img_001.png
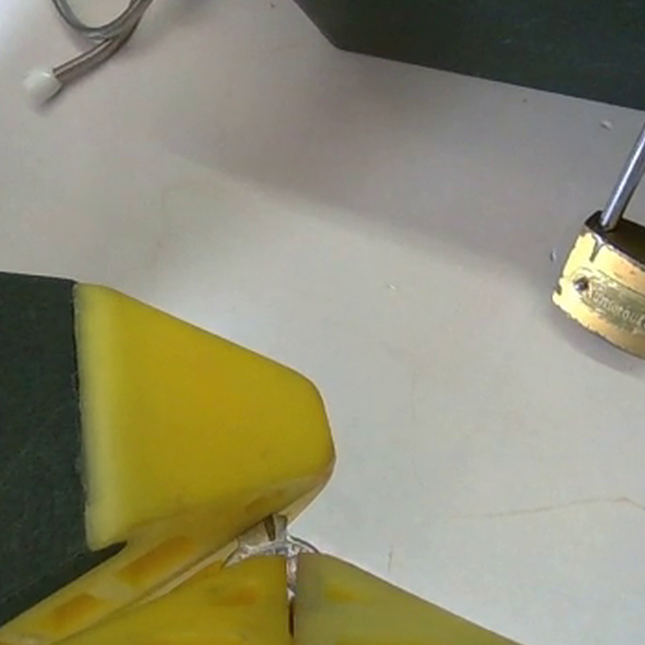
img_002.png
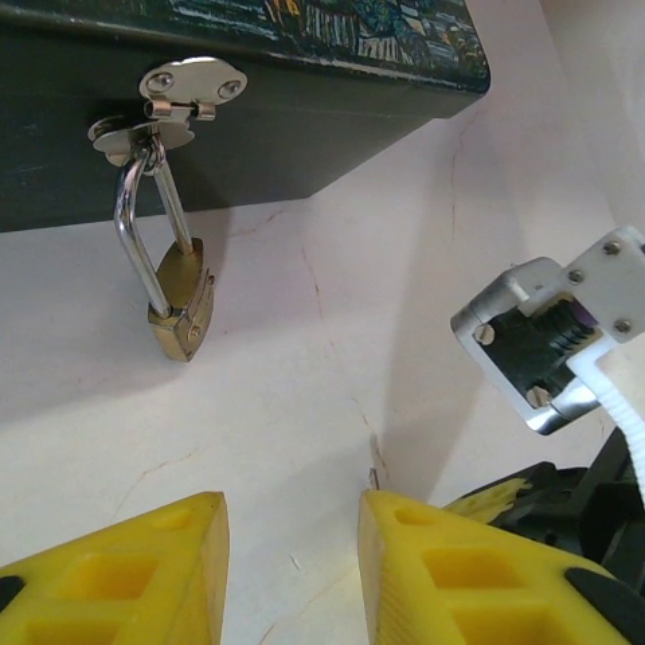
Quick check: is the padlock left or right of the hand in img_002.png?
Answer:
left
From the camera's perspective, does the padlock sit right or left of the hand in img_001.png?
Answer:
right
